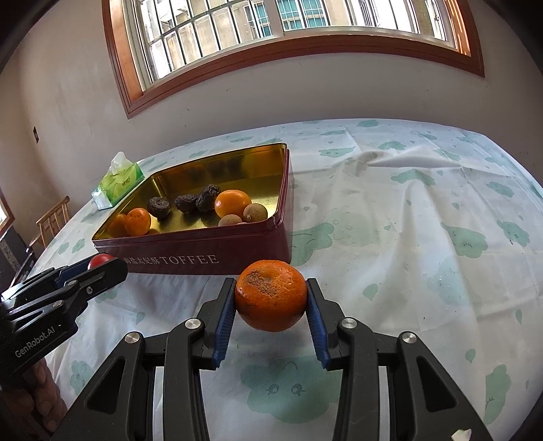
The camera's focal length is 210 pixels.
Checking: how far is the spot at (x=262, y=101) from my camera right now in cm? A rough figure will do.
62 cm.
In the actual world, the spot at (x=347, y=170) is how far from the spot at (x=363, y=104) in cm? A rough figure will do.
47 cm.
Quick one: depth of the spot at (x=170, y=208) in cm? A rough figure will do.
30 cm.
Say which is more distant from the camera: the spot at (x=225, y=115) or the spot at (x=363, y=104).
The spot at (x=225, y=115).
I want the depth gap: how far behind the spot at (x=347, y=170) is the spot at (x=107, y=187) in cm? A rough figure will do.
12 cm.
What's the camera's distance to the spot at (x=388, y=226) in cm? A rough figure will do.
17 cm.
